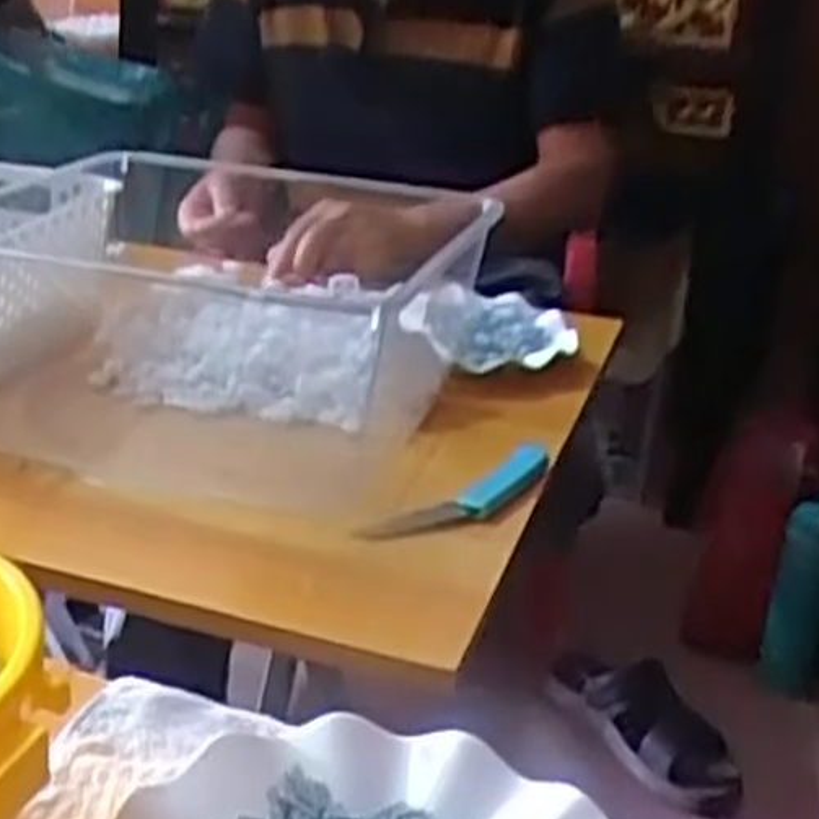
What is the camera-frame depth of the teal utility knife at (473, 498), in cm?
75.3
